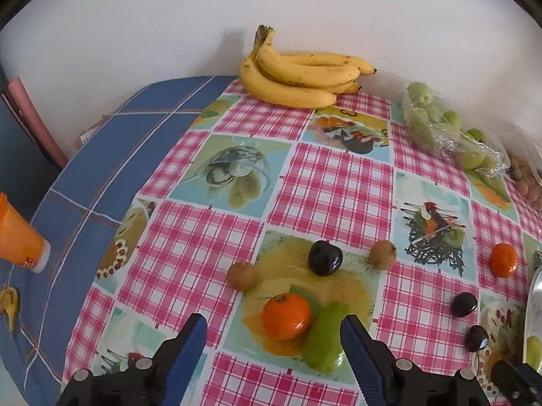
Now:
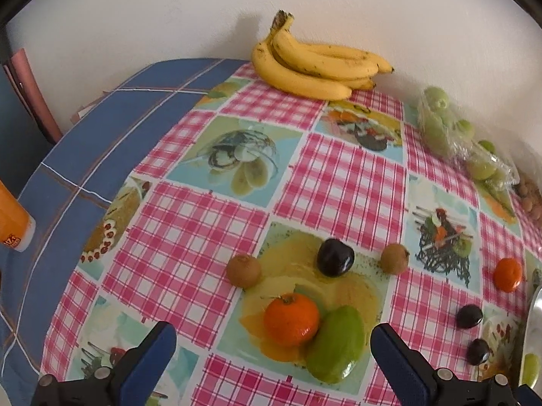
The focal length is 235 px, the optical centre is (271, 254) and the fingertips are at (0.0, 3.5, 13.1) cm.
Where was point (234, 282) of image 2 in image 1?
[235, 287]
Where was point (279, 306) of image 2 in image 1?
[273, 305]
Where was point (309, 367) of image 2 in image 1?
[306, 360]
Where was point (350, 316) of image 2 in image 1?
[340, 310]
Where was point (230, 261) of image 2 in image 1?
[230, 268]
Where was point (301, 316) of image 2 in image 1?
[293, 312]
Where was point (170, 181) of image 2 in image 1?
[173, 200]
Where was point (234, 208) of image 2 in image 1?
[231, 221]
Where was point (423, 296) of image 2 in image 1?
[415, 288]
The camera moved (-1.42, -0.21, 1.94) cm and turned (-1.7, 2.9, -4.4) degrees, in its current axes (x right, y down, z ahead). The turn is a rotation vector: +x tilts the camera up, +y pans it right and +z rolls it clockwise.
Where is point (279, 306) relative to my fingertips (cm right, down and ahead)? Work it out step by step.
Match in image 1: (273, 305)
Lens distortion: small
Without the rotation = (273, 305) rotated by (1.7, -2.9, 4.4) degrees = (257, 297)
Disparity in x = 257 - 279 = -22 px
Pixels from centre = 257 - 271 = -14 px
Depth = (focal length · move right - pixels from centre · move ahead) / disparity = (235 · (-1.42) - (-14) · 1.94) / (-22) = (-333.7 - (-27.16)) / (-22) = -306.54 / (-22) = 13.9 cm
Right of the camera = (x - centre x) · depth / focal length = (279 - 271) · 13.9 / 235 = 0.5 cm
Down from the camera = (y - centre y) · depth / focal length = (306 - 254) · 13.9 / 235 = 3.1 cm
Offset = (right, down, depth) - fingertips = (0.5, 3.1, 13.9) - (0.0, 3.5, 13.1) = (0.5, -0.4, 0.8) cm
Between the fingers? maybe
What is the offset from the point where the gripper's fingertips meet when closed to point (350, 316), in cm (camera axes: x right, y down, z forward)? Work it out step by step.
Match in image 1: (340, 310)
Lens distortion: too large to triangulate
Depth ≈ 14.7 cm
Right of the camera ≈ 5.3 cm
Down from the camera ≈ 4.2 cm
Offset = (right, down, depth) - fingertips = (5.3, 4.2, 14.7) - (0.0, 3.5, 13.1) = (5.3, 0.7, 1.6) cm
Between the fingers? no
